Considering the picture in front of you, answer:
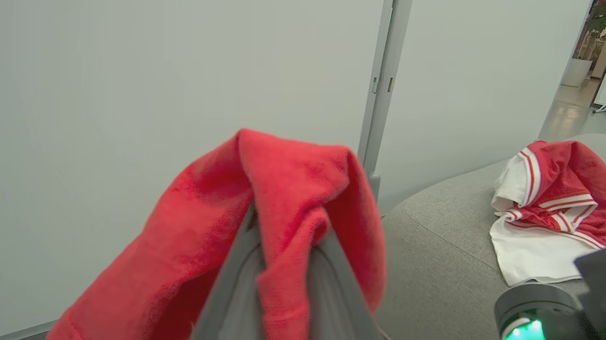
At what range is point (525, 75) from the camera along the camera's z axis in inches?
43.14

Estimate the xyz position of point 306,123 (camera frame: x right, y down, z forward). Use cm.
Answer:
(0.8, -9.9, 67.7)

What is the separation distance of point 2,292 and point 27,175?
0.701 ft

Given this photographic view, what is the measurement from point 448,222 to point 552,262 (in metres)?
0.133

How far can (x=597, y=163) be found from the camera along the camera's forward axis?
44.8 centimetres

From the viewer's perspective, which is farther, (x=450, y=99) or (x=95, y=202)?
(x=450, y=99)

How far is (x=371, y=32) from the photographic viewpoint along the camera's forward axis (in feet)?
2.227

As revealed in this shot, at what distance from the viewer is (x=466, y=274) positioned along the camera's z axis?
45.0 cm

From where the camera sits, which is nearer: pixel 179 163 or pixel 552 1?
pixel 179 163

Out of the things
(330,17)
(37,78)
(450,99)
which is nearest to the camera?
(37,78)

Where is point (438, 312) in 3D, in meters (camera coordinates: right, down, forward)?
(0.193, 0.204, 0.471)

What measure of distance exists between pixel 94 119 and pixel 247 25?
28.4 centimetres

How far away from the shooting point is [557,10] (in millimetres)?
1040

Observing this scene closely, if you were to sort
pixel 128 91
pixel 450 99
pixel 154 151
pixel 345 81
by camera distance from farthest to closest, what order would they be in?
1. pixel 450 99
2. pixel 345 81
3. pixel 154 151
4. pixel 128 91

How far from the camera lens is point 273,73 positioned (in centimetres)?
58.4

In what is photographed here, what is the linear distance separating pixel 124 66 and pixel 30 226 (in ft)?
0.945

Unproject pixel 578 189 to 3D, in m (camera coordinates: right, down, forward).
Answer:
(0.374, 0.027, 0.451)

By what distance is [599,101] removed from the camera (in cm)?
354.3

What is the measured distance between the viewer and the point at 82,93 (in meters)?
0.422

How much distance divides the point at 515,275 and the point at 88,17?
0.642 metres

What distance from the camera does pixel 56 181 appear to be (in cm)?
44.6

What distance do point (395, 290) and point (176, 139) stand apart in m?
0.442

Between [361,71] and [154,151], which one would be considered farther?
[361,71]
